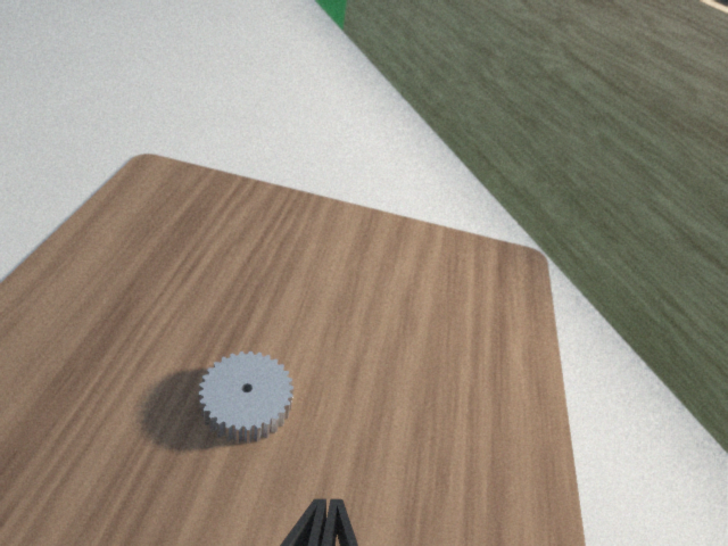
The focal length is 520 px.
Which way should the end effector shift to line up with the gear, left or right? left
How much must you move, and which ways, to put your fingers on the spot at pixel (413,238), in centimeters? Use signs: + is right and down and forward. (4.3, -8.3, 29.2)
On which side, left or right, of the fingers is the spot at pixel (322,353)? left
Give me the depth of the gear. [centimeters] 26.8
